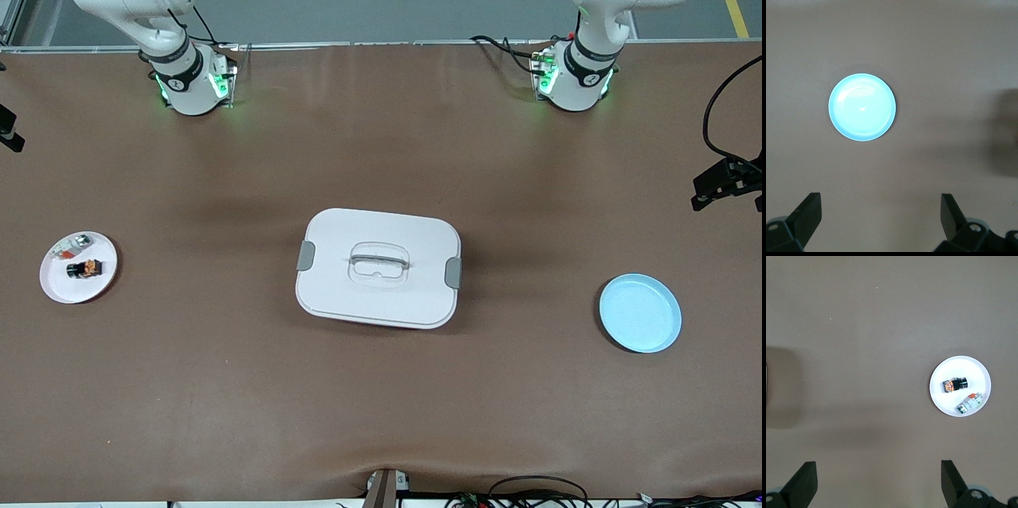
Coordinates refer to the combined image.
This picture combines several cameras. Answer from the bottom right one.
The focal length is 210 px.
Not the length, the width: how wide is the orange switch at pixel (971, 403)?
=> 3.9cm
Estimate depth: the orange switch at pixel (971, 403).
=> 62.2cm
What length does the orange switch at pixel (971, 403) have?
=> 8.1cm
